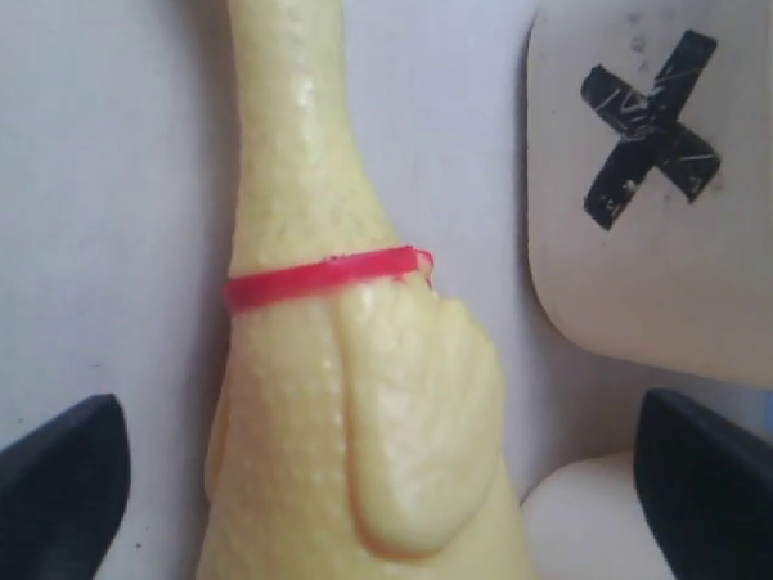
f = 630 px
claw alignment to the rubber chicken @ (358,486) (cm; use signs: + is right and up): -0.4, -0.4
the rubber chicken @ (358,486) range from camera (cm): 11.3
